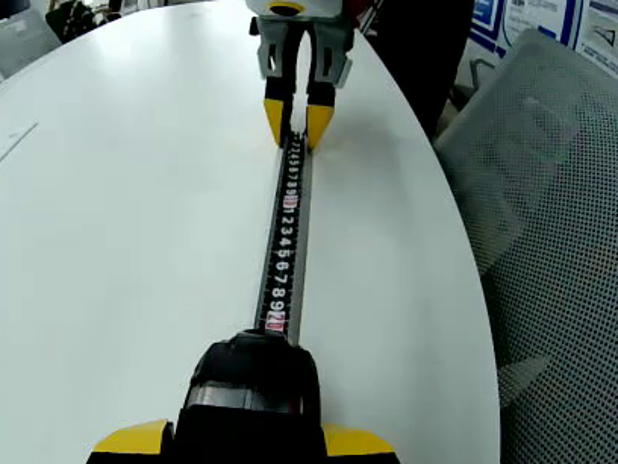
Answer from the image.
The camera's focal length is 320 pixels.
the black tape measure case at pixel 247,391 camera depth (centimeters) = 8
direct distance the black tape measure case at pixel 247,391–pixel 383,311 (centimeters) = 14
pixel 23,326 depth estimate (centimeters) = 16
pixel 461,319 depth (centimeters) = 20
